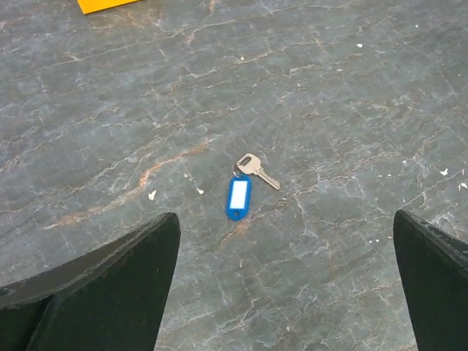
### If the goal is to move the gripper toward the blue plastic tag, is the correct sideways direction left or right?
left

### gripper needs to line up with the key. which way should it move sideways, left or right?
left

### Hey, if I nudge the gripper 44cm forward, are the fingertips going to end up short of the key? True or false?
false

